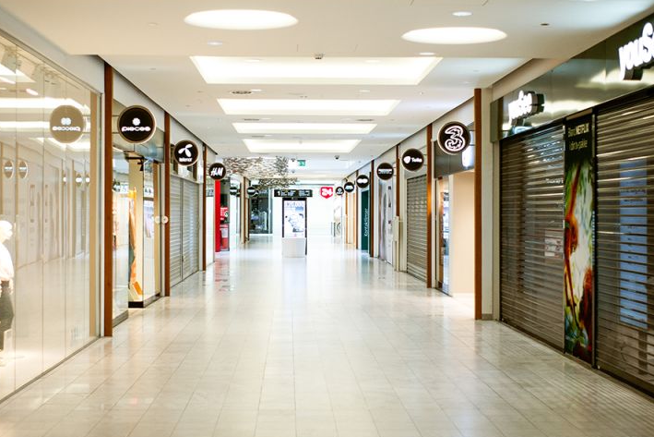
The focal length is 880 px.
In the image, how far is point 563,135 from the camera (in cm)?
999

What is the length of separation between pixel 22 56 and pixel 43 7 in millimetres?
897

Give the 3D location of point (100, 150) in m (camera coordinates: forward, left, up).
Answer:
(11.14, 2.86, 0.86)

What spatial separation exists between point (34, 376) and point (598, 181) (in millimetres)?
5792

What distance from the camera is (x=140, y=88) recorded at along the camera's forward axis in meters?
13.0

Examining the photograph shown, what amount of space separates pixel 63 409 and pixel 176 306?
7.72 metres

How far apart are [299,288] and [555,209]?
8.57m

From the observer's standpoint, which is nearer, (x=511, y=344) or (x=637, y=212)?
(x=637, y=212)

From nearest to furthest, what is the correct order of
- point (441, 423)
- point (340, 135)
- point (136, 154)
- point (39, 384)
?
1. point (441, 423)
2. point (39, 384)
3. point (136, 154)
4. point (340, 135)

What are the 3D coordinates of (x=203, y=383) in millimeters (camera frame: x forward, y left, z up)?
(8155, 1138, -1520)

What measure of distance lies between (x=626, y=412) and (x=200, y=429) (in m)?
3.36

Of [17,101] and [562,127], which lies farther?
[562,127]

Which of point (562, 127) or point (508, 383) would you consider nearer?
point (508, 383)

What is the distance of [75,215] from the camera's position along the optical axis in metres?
9.86

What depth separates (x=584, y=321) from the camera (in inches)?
364

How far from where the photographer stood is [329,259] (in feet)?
97.9

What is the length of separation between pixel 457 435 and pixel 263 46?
470 cm

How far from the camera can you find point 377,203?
3048 cm

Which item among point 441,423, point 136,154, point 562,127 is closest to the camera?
point 441,423

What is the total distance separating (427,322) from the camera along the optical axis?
12.7 meters

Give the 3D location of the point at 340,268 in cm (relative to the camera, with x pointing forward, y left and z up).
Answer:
(2481, -39, -140)

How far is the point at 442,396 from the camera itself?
25.0 feet

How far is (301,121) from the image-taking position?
1814cm
